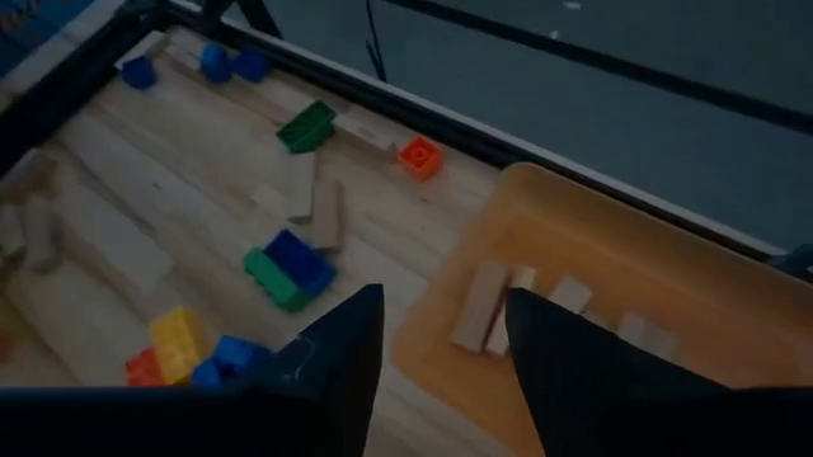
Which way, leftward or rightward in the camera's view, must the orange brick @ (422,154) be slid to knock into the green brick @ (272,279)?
Leftward.
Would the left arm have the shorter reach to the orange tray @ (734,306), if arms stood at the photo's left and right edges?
No.
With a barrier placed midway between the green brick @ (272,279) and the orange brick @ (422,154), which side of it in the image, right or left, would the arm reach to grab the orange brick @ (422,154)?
Right.
